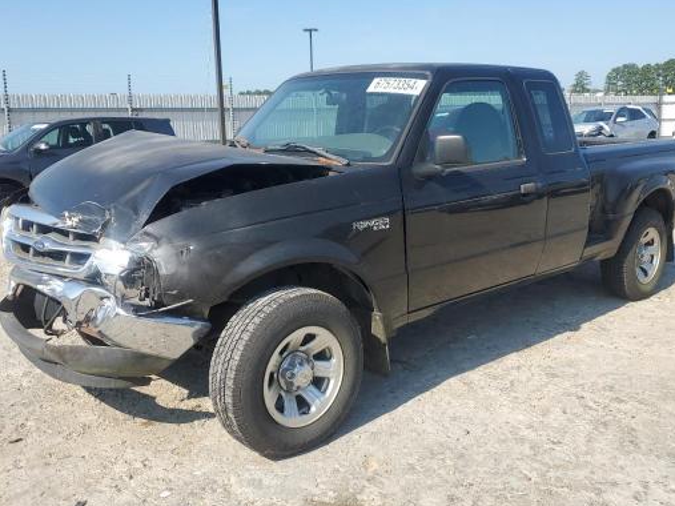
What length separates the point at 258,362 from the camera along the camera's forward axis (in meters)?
3.07

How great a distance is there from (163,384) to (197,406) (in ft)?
1.38

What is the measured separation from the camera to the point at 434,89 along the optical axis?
13.0ft

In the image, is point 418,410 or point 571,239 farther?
point 571,239

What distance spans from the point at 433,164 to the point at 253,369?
1.62m

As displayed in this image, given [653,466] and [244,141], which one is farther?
[244,141]

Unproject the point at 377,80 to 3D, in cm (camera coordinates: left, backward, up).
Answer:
(-26, -420, 111)

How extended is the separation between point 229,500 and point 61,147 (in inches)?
387

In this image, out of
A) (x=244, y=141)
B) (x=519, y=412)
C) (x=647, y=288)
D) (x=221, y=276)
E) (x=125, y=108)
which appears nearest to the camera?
(x=221, y=276)

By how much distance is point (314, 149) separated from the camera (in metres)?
3.95

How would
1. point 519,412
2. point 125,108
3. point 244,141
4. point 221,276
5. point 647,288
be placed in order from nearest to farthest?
point 221,276
point 519,412
point 244,141
point 647,288
point 125,108

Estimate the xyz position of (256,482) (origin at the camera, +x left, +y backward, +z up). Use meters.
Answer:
(0.38, -3.11, -1.09)

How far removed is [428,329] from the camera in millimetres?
5137

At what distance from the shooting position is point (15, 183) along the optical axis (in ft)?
35.9

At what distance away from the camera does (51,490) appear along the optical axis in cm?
305

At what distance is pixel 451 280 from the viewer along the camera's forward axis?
4.07 meters

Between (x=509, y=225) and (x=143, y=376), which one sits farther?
(x=509, y=225)

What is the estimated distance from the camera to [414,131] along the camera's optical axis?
381 centimetres

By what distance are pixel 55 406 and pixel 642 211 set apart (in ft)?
16.3

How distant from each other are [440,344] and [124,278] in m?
2.63

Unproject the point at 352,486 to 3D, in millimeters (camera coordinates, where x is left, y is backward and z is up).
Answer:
(-69, -3077, -1093)

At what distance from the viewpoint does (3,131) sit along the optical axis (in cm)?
1716

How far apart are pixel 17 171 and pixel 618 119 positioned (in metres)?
17.9
